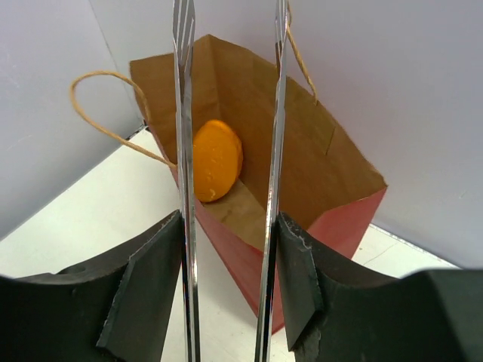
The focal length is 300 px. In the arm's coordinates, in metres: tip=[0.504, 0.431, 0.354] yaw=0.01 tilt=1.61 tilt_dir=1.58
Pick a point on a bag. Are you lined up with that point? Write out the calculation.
Bag: pixel (230, 78)
Spot straight below the gripper: (250, 357)
Error right in the image: about -0.017 m
Error up in the image: about 0.314 m
Image right, in the arm's axes = (cos(yaw), sin(yaw)) = (cos(0.01), sin(0.01)) = (1.000, 0.010)
Image up, in the arm's axes = (-sin(yaw), cos(yaw)) = (-0.010, 1.000)
Move = error right * image right + error up * image up = -0.017 * (1.000, 0.010) + 0.314 * (-0.010, 1.000) = (-0.020, 0.314) m
Target = tip + move = (0.504, 0.431) + (-0.020, 0.314) = (0.484, 0.745) m
Distance to move = sqrt((-0.020)^2 + 0.314^2) = 0.315 m
Lined up (within 0.02 m)? 0.315 >= 0.02, so no
